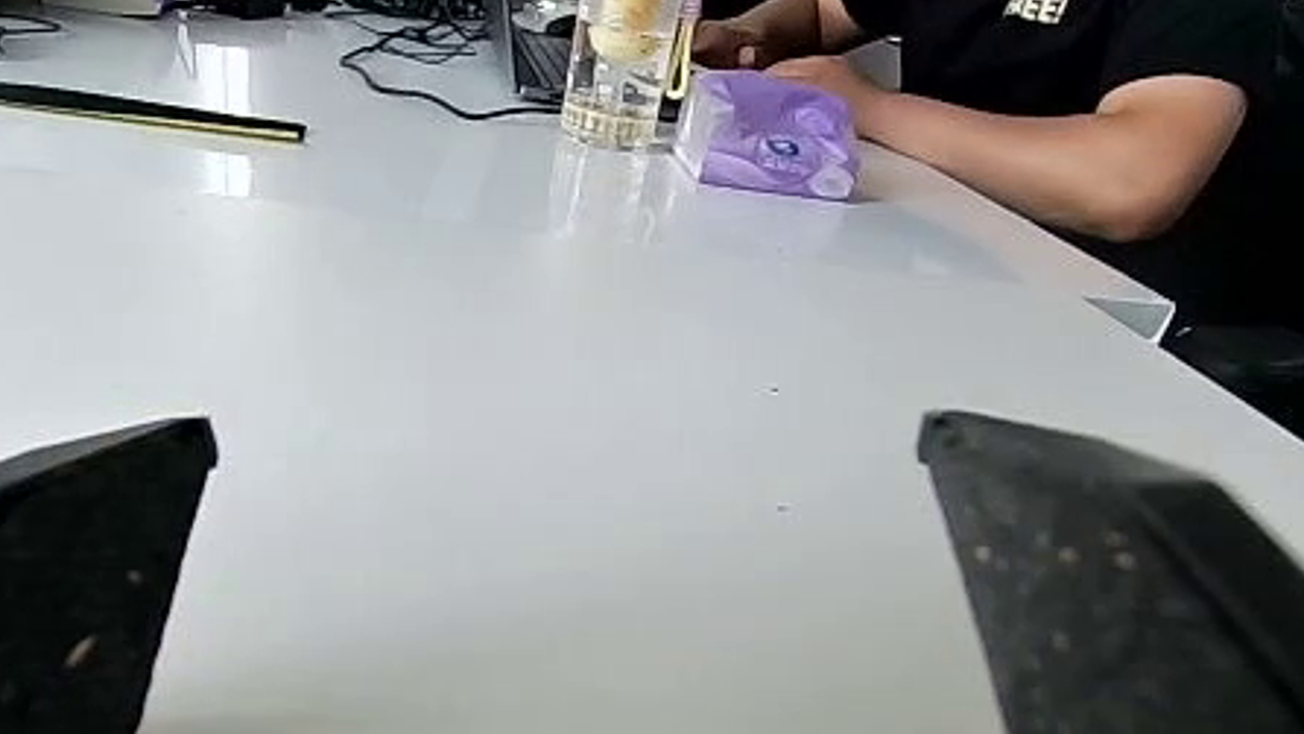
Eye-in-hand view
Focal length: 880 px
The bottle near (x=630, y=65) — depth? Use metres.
0.652 m
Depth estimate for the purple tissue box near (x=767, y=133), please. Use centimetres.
63.5 cm
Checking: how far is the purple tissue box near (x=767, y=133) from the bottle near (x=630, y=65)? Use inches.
4.5 in
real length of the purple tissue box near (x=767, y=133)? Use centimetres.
13.1 cm
